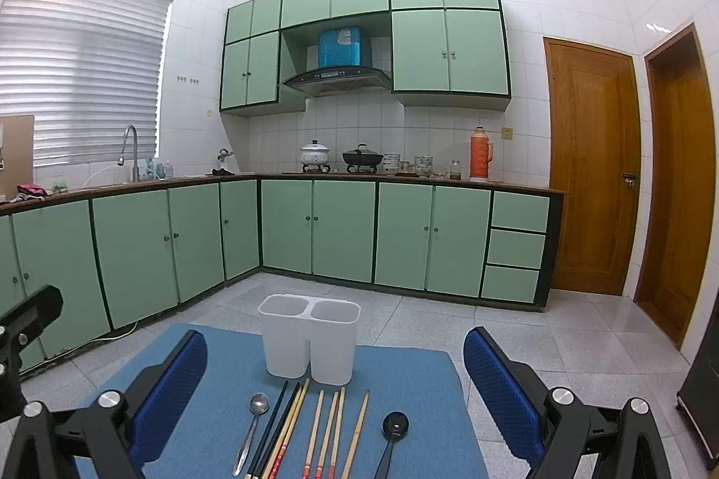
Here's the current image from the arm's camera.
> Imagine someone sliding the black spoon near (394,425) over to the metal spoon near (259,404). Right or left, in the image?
left
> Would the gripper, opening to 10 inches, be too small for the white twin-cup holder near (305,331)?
No
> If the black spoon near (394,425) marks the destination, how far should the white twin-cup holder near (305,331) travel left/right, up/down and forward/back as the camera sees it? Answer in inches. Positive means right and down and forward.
[5, 4, -3]
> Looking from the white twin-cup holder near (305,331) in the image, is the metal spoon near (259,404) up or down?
down
